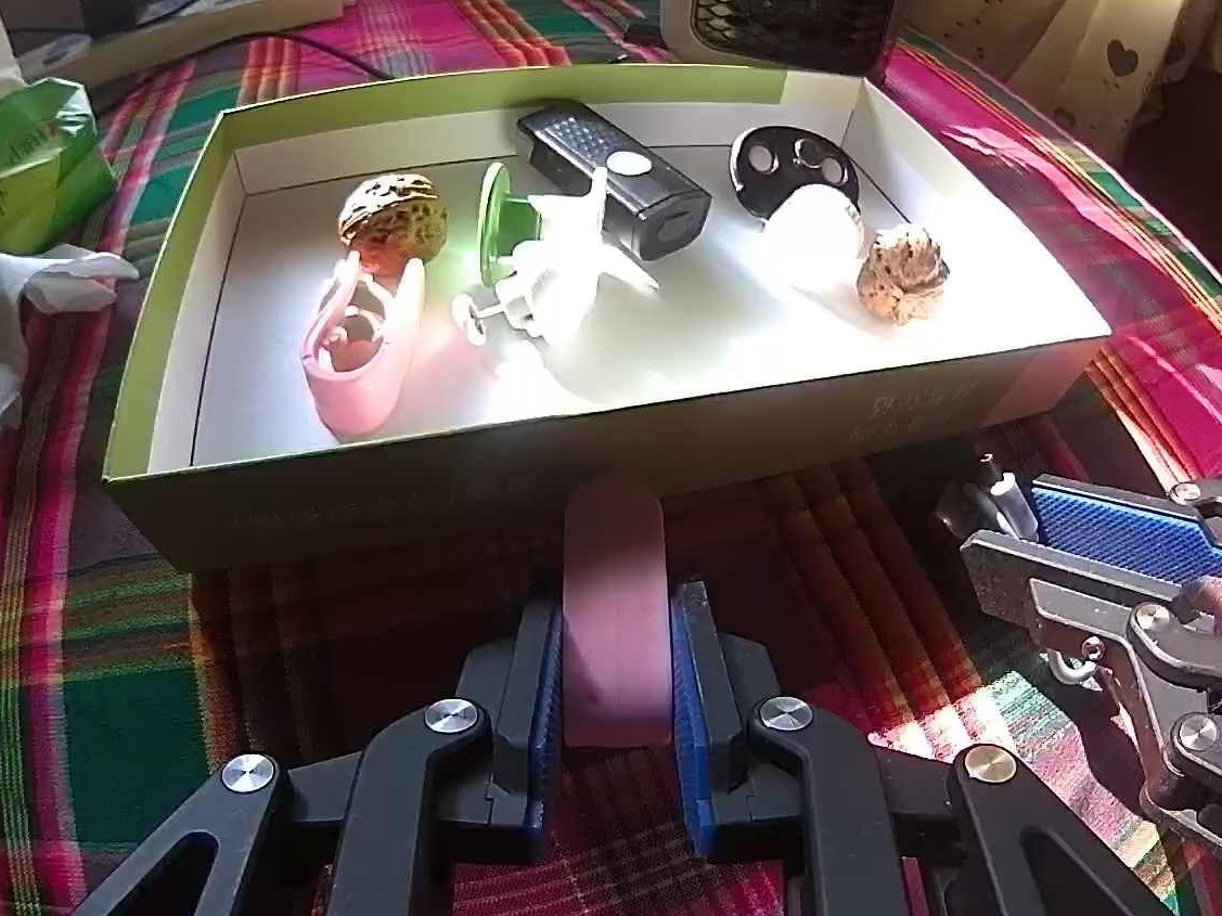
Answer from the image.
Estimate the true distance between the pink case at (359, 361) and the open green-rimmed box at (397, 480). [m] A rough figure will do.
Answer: 0.04 metres
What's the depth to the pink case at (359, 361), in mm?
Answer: 142 millimetres
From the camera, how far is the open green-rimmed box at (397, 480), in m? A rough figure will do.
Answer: 0.11 metres
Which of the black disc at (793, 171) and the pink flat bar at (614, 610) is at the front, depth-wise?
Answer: the pink flat bar
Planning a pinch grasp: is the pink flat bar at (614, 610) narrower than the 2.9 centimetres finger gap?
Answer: yes
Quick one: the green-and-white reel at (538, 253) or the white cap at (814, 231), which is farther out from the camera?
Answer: the white cap
